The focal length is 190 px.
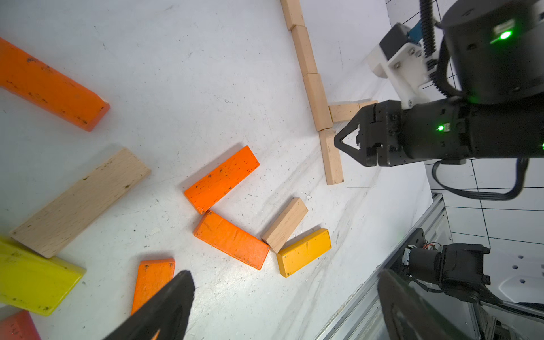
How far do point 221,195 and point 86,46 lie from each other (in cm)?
17.9

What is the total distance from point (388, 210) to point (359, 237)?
0.397 feet

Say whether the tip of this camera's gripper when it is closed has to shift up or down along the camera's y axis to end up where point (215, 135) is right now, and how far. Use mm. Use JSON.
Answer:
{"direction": "up", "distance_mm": 90}

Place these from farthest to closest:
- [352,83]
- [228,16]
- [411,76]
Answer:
[352,83] → [228,16] → [411,76]

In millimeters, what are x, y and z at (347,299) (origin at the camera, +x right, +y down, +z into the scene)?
(116, 207, 328)

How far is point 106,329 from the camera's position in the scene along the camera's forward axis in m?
0.16

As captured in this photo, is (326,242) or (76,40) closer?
(76,40)

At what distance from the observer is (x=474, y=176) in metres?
0.54

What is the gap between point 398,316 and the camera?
0.08m

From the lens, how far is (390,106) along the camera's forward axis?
0.645 feet

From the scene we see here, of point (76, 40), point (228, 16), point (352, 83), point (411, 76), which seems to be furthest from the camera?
point (352, 83)

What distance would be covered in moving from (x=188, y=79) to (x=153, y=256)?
0.18 metres

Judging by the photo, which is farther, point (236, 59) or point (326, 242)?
point (326, 242)

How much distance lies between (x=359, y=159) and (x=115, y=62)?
0.28m

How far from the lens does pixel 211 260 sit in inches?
8.47

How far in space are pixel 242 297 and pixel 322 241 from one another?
13.3 cm

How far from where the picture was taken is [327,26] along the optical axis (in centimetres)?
37.4

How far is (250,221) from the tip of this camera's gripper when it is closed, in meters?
0.15

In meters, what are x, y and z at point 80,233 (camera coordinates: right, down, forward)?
(-0.165, 0.049, 0.158)

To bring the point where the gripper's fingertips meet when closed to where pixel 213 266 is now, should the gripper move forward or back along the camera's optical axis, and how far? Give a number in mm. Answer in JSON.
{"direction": "forward", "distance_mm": 120}

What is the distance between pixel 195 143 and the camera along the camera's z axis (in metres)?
0.22

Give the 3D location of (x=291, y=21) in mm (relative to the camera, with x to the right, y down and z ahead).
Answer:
(18, -223, 305)

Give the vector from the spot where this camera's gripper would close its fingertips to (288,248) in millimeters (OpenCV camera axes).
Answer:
(12, 50, 166)

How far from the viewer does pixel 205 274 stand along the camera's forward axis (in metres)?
0.21

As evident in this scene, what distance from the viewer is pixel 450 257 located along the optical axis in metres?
0.37

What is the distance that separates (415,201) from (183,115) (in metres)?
0.57
